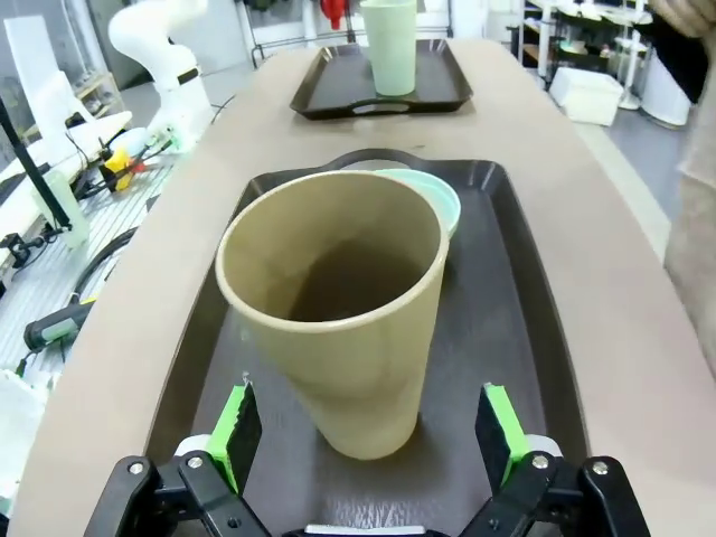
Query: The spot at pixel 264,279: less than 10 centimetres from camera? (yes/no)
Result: No
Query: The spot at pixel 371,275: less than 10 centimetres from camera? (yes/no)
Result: No
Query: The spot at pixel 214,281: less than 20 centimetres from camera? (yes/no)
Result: No
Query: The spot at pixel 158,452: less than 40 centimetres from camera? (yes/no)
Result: Yes
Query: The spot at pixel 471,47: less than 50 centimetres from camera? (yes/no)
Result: No
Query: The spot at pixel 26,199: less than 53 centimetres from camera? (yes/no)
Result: No
